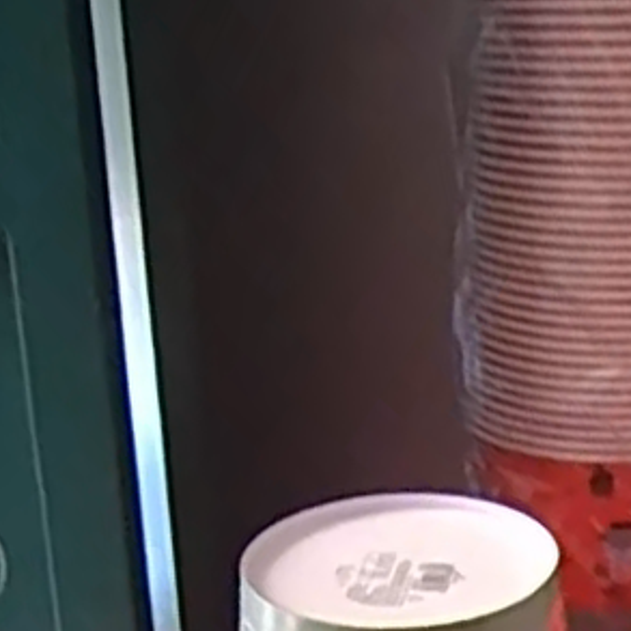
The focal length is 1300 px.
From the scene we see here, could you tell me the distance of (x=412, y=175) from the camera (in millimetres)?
920

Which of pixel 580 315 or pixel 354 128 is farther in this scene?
pixel 354 128

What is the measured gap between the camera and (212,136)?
0.767 metres

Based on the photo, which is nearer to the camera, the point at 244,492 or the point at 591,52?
the point at 591,52

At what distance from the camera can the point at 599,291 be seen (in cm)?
74.5

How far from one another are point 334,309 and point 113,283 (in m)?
0.228

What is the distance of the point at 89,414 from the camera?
2.297 ft

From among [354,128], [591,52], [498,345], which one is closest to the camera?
[591,52]

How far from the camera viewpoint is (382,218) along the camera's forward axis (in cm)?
90.6

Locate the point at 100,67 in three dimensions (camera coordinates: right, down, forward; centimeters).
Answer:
(-10.9, -12.4, 67.3)

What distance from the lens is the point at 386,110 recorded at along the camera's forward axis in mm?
894

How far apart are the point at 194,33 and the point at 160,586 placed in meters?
0.317

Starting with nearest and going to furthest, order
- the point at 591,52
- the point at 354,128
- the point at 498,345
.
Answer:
the point at 591,52, the point at 498,345, the point at 354,128

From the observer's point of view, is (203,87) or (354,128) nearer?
(203,87)

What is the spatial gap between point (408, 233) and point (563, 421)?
217 millimetres

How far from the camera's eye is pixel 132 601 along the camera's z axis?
743 mm

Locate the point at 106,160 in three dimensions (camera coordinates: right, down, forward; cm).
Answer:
(-10.7, -7.9, 68.2)

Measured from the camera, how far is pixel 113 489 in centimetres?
71.5

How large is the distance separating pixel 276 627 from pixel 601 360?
0.309 metres

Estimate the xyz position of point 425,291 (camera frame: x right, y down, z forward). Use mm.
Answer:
(79, -17, 938)

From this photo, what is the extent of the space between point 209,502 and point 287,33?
0.956ft

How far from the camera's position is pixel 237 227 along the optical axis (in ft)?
2.596

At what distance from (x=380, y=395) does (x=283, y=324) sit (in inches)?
4.76
